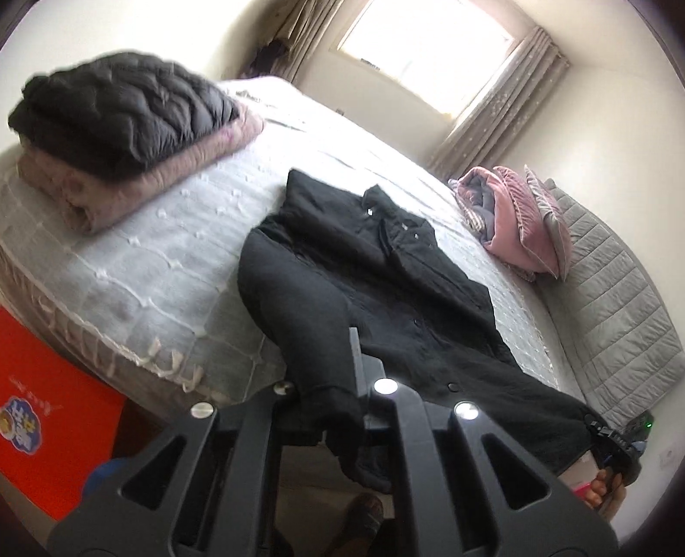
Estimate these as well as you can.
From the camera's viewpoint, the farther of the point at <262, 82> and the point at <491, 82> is the point at <491, 82>.
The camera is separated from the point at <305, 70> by 191 cm.
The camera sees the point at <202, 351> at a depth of 25 cm.
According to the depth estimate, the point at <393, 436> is 7 cm from the camera.
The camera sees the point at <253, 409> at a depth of 7 cm.
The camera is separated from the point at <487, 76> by 184 cm.
